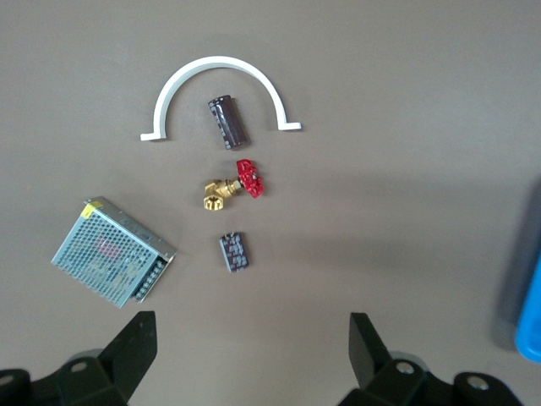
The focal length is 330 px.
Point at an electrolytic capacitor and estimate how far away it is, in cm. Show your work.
Position in the image: (227, 123)
Edges: (218, 98), (238, 146)
Size in the image = sqrt((238 - 218)^2 + (146 - 98)^2) = 52 px
Physical size ≈ 6.2 cm
Distance from the camera = focal length * physical size / size in the image = 330 * 6.2 / 52 = 39.3 cm
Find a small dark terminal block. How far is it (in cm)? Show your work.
Position in the image: (234, 251)
Edges: (229, 234), (238, 270)
Size in the image = sqrt((238 - 229)^2 + (270 - 234)^2) = 37 px
Physical size ≈ 5.0 cm
Distance from the camera = focal length * physical size / size in the image = 330 * 5.0 / 37 = 44.6 cm
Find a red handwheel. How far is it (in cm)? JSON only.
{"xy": [250, 178], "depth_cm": 39.4}
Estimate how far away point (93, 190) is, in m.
0.445
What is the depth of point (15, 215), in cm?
45.5
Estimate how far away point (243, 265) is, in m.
0.437
